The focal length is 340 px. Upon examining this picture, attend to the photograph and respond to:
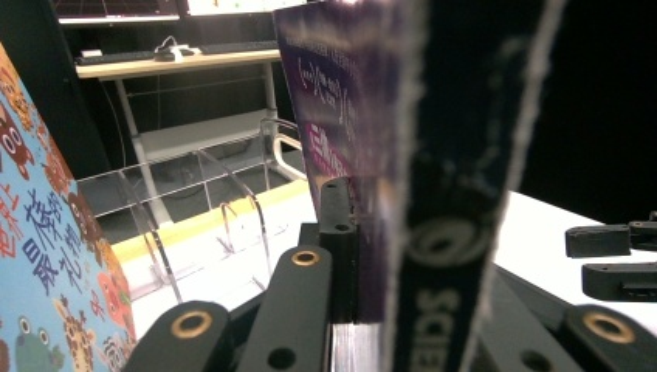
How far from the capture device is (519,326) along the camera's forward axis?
0.057 m

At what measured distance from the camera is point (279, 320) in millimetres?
59

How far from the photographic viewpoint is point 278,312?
6.1 centimetres

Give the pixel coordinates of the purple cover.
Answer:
[341, 99]
